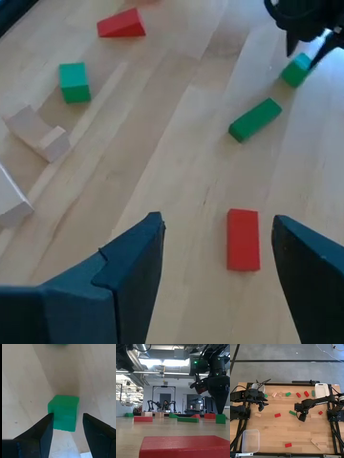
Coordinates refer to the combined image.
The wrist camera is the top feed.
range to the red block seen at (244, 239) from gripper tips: 220 millimetres
